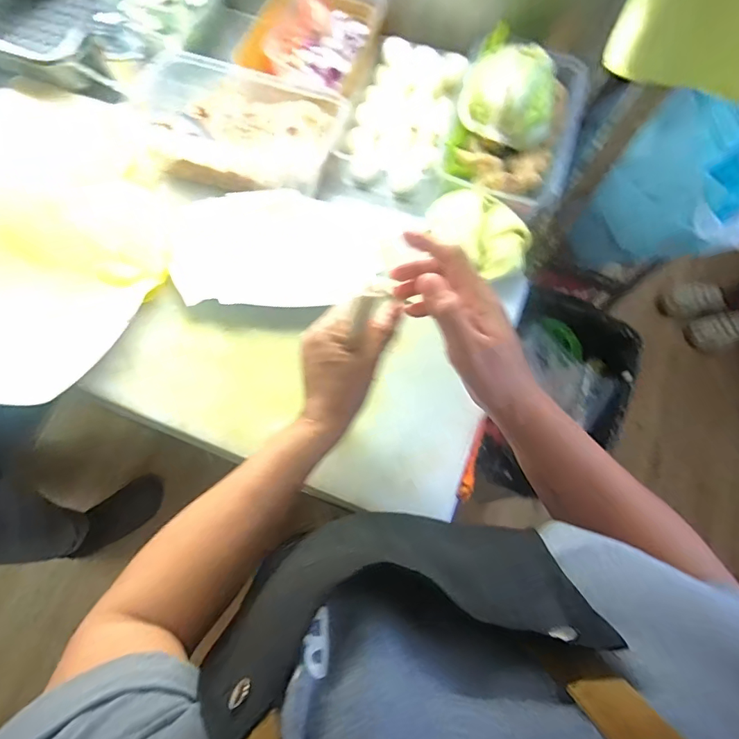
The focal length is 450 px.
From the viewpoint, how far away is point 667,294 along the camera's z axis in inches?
63.72

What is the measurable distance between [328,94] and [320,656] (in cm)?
64.6

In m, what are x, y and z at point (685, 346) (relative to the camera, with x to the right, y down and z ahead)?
(1.161, -0.077, 1.732)

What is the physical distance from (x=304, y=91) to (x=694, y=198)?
581 mm

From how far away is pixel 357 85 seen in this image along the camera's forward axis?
65.8 centimetres

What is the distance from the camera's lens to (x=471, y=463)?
516 millimetres

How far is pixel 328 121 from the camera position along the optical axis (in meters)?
0.606

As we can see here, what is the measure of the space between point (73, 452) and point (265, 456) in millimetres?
1033

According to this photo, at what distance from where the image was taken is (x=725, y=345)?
1.662 m

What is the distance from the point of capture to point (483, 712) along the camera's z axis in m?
0.179

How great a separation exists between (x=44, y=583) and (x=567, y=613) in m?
1.484

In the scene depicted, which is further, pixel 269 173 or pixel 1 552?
pixel 1 552

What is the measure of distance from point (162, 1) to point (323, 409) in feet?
2.328

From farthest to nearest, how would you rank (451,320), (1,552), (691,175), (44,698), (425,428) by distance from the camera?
1. (1,552)
2. (691,175)
3. (425,428)
4. (451,320)
5. (44,698)

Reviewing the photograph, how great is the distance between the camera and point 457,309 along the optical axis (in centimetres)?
31.6

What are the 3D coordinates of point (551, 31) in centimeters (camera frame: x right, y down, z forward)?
(25.1, -46.8, 67.2)

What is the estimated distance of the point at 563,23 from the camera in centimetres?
65.6

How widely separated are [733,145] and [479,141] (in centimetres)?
34.4

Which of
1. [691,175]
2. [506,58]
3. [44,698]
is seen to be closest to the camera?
[44,698]

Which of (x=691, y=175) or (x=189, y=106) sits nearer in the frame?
(x=189, y=106)

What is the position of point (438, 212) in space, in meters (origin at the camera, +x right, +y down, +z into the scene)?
(0.087, -0.201, 0.603)

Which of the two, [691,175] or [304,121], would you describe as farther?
[691,175]

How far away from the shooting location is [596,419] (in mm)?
972
